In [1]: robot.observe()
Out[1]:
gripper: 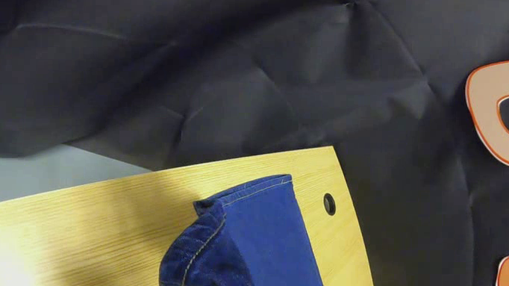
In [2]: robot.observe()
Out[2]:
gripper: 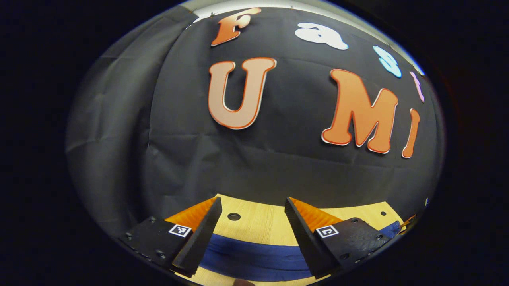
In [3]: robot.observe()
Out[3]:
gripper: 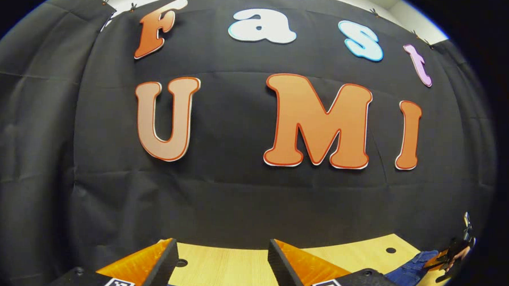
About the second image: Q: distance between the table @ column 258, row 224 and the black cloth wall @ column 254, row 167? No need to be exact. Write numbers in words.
eleven inches
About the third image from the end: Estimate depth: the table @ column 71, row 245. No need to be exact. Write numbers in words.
six inches
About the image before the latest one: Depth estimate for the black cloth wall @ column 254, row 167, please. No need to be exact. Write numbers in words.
eighteen inches
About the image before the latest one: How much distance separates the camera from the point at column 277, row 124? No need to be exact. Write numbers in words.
fifteen inches
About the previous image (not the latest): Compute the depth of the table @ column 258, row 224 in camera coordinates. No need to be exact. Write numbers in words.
seventeen inches
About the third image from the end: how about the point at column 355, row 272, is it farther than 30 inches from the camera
no
